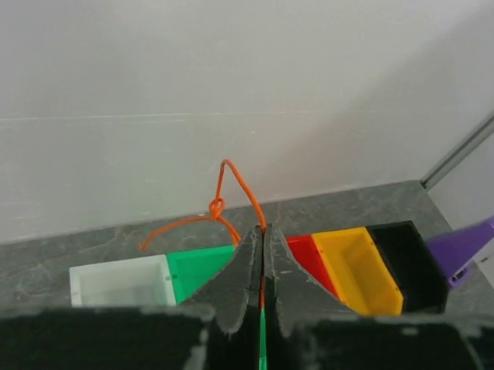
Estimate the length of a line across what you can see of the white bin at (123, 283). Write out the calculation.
Real size: about 12.0 cm
Edge pixels: (70, 286), (170, 279)
Apparent size = sqrt((170 - 70)^2 + (286 - 279)^2) = 100 px
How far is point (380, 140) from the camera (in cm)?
76.1
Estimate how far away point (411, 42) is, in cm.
56.1
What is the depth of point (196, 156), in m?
0.577
